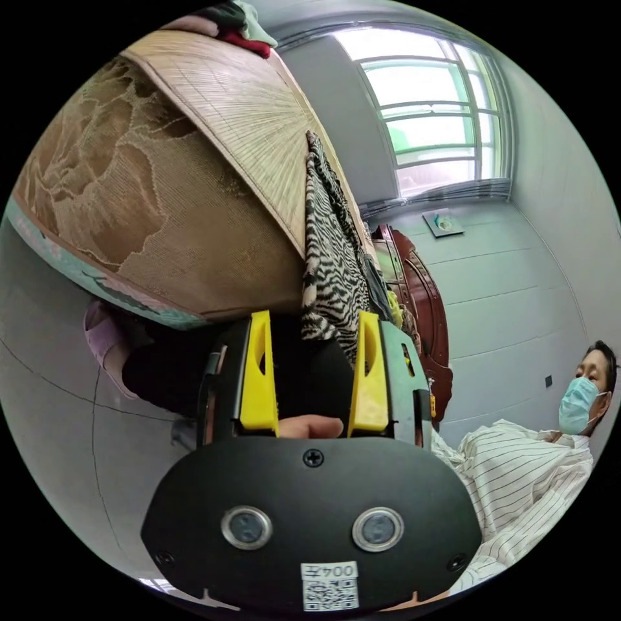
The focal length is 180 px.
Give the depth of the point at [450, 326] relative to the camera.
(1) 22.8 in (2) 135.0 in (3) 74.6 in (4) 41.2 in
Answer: 3
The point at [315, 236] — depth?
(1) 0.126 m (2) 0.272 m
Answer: 2
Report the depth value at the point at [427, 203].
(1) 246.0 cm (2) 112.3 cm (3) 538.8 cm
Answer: 1
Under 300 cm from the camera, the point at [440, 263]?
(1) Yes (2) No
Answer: 1
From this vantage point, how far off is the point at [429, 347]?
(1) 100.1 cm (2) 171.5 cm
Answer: 2
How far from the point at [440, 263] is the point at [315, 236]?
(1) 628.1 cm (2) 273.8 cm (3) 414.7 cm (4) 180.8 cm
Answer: 2
